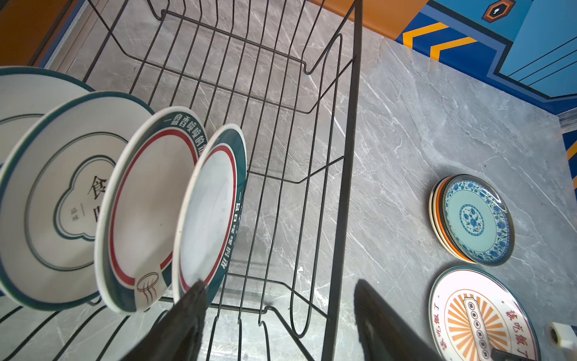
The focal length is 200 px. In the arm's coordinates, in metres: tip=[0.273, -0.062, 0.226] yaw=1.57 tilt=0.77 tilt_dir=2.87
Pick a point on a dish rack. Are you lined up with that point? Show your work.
Dish rack: pixel (259, 63)
Going straight down, the gripper lands at: (241, 256)
Gap right in the picture: about 0.016 m
Gap up in the picture: about 0.310 m
Picture right, in the arm's axes = (cos(yaw), sin(yaw)) = (cos(1.57), sin(1.57)) = (0.001, 1.000)
Picture up, in the arm's axes = (-sin(yaw), cos(yaw)) = (-1.000, 0.001)
Move = gap right * picture right + gap up * picture up = 0.016 * (0.001, 1.000) + 0.310 * (-1.000, 0.001) = (-0.310, 0.016) m
New position = tip + move = (0.273, -0.062) + (-0.310, 0.016) = (-0.037, -0.046) m
Distance to move = sqrt((-0.310)^2 + 0.016^2) = 0.310 m
Lined up (within 0.02 m)? 0.310 >= 0.02, so no
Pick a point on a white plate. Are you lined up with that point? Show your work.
White plate: pixel (227, 159)
Going straight down, the gripper lands at: (241, 256)
Gap right in the picture: about -0.028 m
Gap up in the picture: about 0.106 m
Picture right, in the arm's axes = (cos(yaw), sin(yaw)) = (cos(1.57), sin(1.57)) = (0.001, 1.000)
Picture up, in the arm's axes = (-sin(yaw), cos(yaw)) = (-1.000, 0.001)
Move = gap right * picture right + gap up * picture up = -0.028 * (0.001, 1.000) + 0.106 * (-1.000, 0.001) = (-0.106, -0.028) m
New position = tip + move = (0.273, -0.062) + (-0.106, -0.028) = (0.167, -0.090) m
Distance to move = sqrt((-0.106)^2 + (-0.028)^2) = 0.110 m
Lined up (within 0.02 m)? 0.110 >= 0.02, so no
